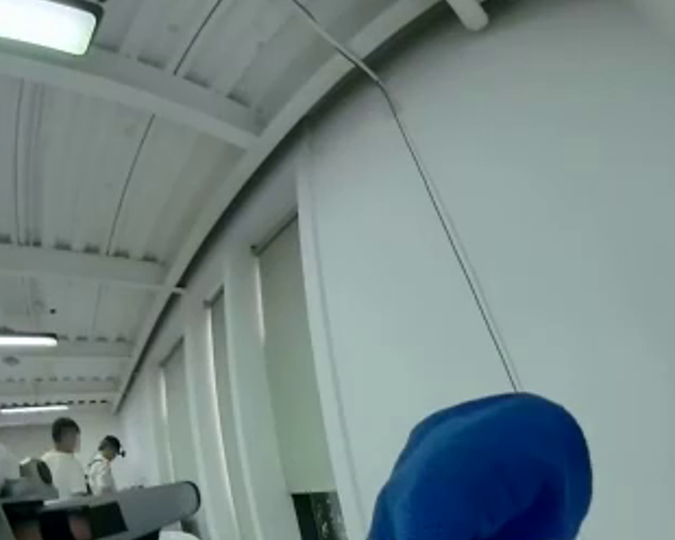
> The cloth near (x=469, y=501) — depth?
Approximately 0.073 m
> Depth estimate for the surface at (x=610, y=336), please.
Approximately 0.547 m
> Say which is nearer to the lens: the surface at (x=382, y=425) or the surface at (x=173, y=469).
The surface at (x=382, y=425)
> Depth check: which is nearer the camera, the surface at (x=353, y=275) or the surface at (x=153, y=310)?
The surface at (x=353, y=275)
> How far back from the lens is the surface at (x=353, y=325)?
Approximately 1.209 m
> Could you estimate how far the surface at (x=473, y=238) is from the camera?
Approximately 0.912 m
